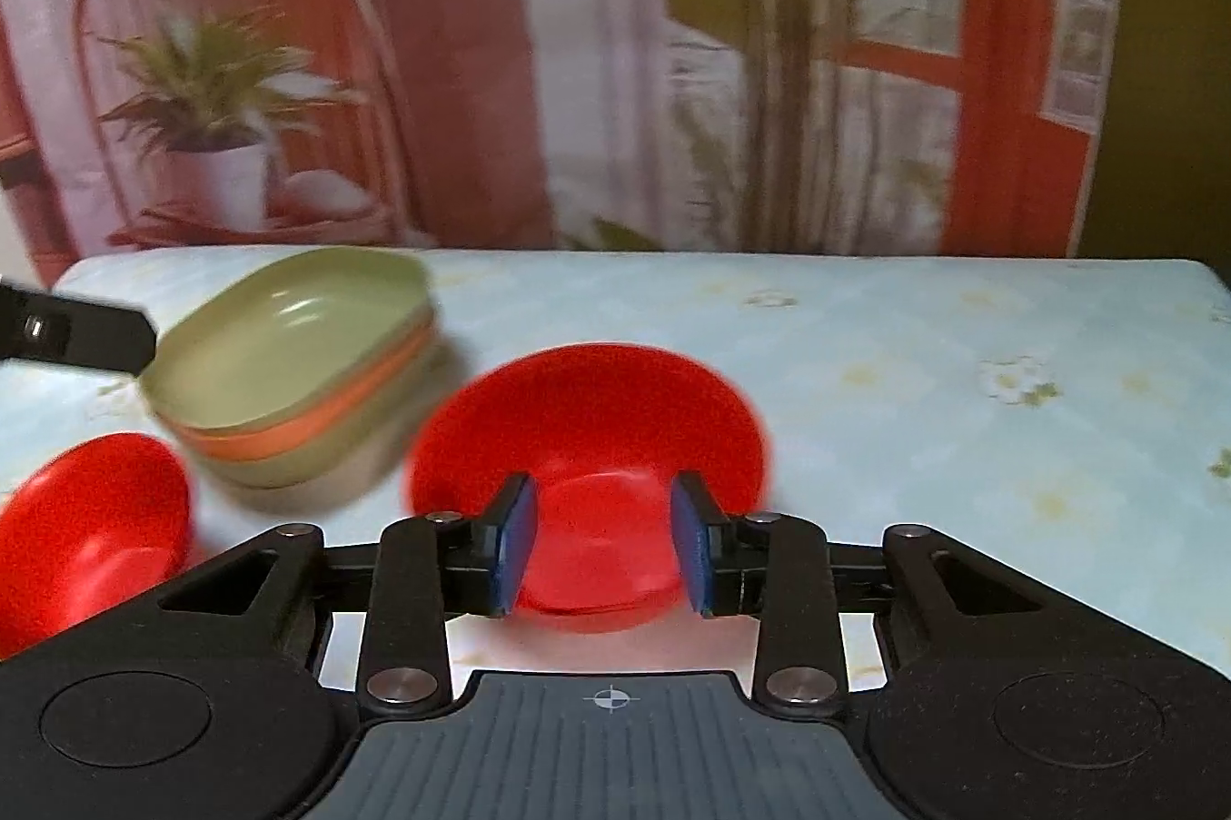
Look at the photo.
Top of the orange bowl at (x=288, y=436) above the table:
4 centimetres
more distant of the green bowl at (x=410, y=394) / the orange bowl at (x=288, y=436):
the green bowl
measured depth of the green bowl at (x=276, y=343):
35 centimetres
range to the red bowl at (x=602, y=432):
26 centimetres
